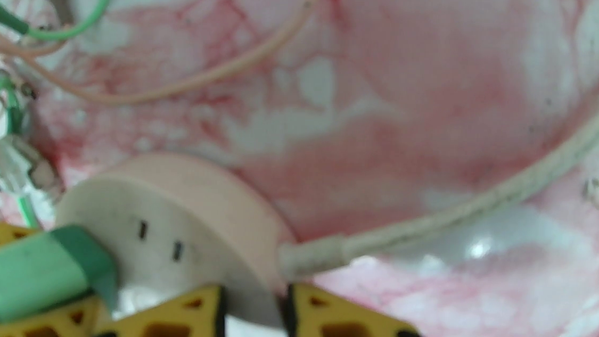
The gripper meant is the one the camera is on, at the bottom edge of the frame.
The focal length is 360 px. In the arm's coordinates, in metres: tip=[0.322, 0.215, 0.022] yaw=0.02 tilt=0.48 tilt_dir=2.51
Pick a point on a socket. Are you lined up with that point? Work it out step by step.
Socket: pixel (181, 224)
Spot straight below the gripper: (266, 305)
Gap right in the picture ≈ -0.025 m
Gap up in the picture ≈ 0.021 m
Picture right, in the arm's axes = (cos(yaw), sin(yaw)) = (cos(0.02), sin(0.02)) = (1.000, 0.020)
Picture up, in the arm's axes = (-sin(yaw), cos(yaw)) = (-0.020, 1.000)
Move = gap right * picture right + gap up * picture up = -0.025 * (1.000, 0.020) + 0.021 * (-0.020, 1.000) = (-0.025, 0.021) m
New position = tip + move = (0.322, 0.215) + (-0.025, 0.021) = (0.297, 0.236) m
Distance to move = sqrt((-0.025)^2 + 0.021^2) = 0.033 m
Lined up (within 0.02 m)? 0.033 >= 0.02, so no
